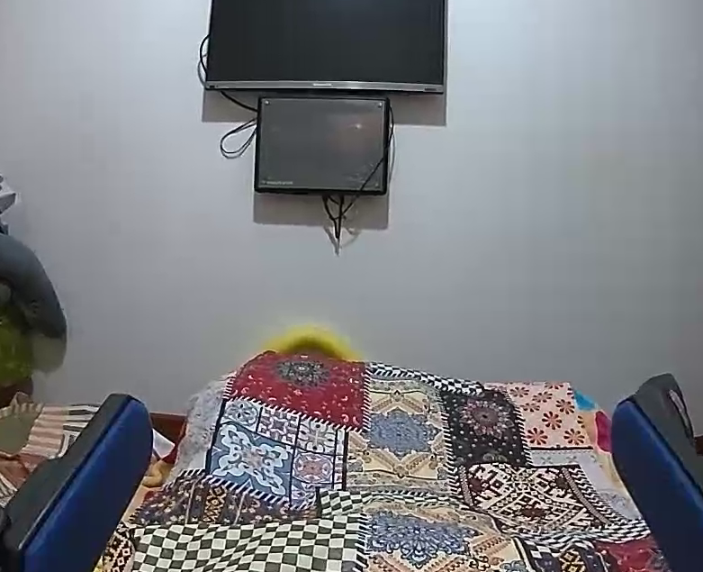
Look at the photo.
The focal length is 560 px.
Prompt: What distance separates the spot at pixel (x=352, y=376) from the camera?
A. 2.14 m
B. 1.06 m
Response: B

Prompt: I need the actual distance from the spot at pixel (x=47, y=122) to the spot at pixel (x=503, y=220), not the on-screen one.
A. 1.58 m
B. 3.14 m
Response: A

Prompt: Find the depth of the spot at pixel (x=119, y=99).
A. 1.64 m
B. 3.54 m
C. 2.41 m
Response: A

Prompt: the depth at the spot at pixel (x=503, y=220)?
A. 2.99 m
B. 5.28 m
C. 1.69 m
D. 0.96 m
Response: C

